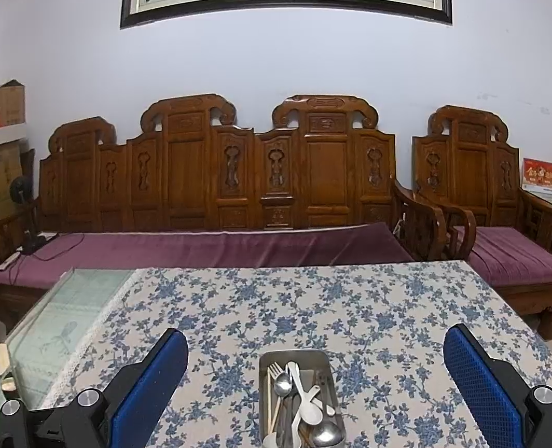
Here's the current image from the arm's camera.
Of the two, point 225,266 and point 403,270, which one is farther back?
Point 225,266
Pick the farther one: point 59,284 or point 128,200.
Point 128,200
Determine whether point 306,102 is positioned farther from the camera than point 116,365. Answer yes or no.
Yes
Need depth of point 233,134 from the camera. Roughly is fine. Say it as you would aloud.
One hundred fifty-four centimetres
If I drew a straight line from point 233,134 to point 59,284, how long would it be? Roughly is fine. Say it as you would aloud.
One hundred five centimetres
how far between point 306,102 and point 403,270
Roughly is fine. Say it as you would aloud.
Ninety-eight centimetres
